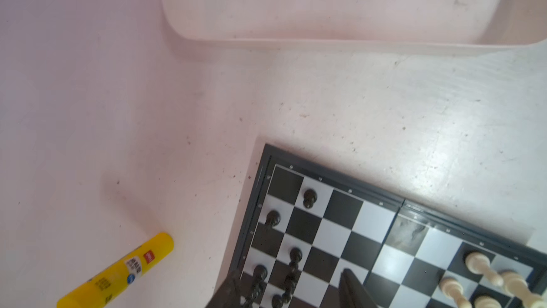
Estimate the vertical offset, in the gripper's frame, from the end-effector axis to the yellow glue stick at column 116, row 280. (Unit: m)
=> Down by 0.078m
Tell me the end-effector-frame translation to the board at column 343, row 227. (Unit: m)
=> Right by 0.051m, then down by 0.043m, then forward by 0.082m
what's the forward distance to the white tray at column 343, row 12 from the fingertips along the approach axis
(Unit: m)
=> 0.147m
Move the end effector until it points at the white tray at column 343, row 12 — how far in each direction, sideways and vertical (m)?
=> Right by 0.048m, then up by 0.115m
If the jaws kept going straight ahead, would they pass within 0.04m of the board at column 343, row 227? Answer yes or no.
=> No
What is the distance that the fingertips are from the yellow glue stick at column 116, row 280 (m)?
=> 0.178m
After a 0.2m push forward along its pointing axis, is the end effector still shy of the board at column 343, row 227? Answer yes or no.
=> No
